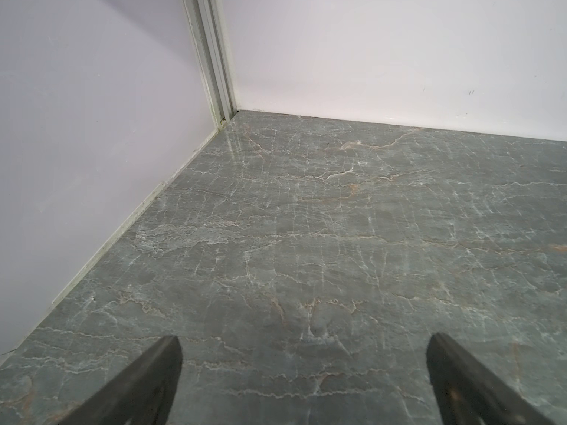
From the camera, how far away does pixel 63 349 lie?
0.646 ft

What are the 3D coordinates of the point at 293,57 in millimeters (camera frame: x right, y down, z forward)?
(18, -231, 394)

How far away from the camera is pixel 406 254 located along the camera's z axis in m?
0.220

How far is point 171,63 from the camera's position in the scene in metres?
0.359

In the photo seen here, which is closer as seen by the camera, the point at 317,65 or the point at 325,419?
the point at 325,419

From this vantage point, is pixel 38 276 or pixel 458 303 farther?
pixel 38 276

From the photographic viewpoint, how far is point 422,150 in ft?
1.066

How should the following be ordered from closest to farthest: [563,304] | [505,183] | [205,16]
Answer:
[563,304] → [505,183] → [205,16]

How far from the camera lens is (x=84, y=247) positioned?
0.947 ft

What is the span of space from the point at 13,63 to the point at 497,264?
433 mm

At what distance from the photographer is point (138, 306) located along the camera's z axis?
0.701 ft

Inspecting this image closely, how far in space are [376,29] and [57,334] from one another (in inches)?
18.22

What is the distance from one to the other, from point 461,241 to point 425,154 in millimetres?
137

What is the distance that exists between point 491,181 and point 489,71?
6.31 inches

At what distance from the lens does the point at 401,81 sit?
1.192 feet

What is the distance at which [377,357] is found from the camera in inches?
6.64

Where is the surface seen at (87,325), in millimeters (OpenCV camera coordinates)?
(-153, 82, 207)

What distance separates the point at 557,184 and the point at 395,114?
0.713ft

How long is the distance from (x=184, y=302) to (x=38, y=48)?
0.791ft

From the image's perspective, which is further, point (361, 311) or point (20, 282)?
point (20, 282)

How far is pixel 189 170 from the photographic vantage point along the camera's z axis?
1.111 feet

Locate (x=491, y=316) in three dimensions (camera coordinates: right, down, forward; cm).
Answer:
(15.6, 7.3, 17.8)

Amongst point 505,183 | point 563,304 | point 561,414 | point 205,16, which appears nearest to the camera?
point 561,414
